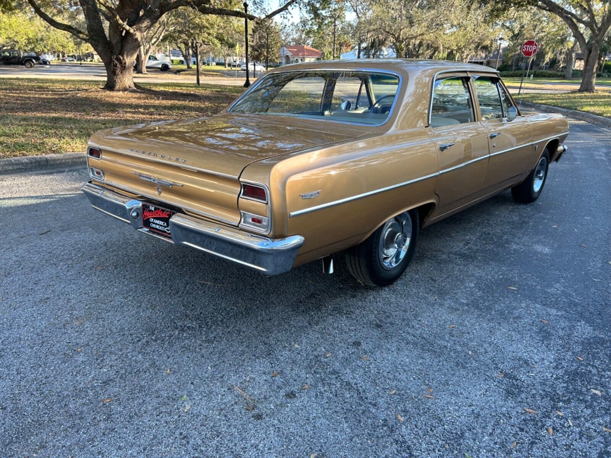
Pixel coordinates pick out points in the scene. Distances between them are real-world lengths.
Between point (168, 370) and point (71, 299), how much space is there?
3.73 feet

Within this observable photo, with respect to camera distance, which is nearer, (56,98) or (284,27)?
(56,98)

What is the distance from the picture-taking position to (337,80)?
148 inches

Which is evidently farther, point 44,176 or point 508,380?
point 44,176

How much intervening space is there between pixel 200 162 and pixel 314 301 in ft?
4.31

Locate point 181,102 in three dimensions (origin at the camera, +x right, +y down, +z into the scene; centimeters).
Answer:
(-402, -408, 1427)

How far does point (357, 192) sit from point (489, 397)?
4.43 ft

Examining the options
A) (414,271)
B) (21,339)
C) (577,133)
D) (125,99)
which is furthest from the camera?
(125,99)

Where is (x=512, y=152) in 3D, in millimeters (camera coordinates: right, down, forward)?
(2062, -760, 4402)

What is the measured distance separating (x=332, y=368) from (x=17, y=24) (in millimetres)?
56240

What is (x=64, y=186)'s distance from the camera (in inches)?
229

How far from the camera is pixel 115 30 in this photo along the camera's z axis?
49.4 feet

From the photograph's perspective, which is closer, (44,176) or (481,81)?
(481,81)

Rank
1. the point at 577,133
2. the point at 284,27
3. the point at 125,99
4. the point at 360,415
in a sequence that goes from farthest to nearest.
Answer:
the point at 284,27 → the point at 125,99 → the point at 577,133 → the point at 360,415

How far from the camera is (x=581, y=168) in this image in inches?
303

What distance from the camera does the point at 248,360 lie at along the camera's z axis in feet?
8.44

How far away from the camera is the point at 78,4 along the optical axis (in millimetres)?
18828

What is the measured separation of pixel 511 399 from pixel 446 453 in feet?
1.89

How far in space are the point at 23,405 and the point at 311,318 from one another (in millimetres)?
1688

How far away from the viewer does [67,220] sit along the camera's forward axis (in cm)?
459

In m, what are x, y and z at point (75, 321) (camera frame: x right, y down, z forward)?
(-1.49, 0.60, 2.87)

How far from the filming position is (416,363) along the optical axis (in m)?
2.60

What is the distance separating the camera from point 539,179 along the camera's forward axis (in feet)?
18.7
